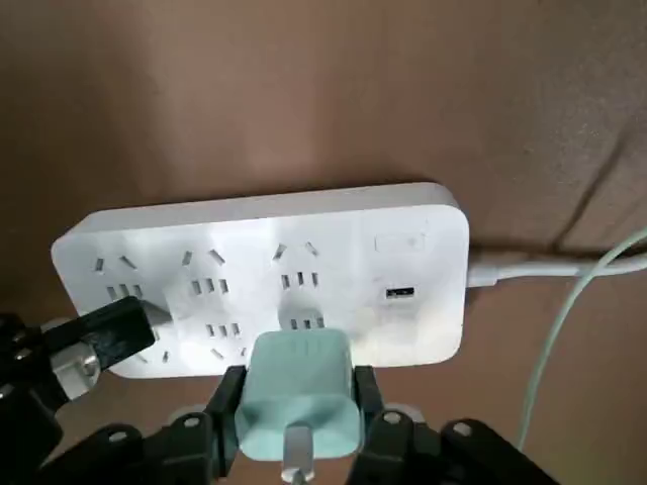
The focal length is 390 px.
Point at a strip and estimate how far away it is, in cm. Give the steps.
Pixel: (263, 253)
Edge pixels: (72, 301), (467, 269)
Size in pixels = sqrt((467 - 72)**2 + (301 - 269)**2) = 396 px
True size ~ 18.2 cm
Distance from the camera = focal length * true size / size in pixels = 390 * 18.2 / 396 = 17.9 cm
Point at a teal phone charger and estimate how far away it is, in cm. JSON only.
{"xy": [297, 387], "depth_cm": 13.0}
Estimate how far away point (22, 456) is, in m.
0.131
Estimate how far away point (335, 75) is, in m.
0.160
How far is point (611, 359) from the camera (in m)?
0.232
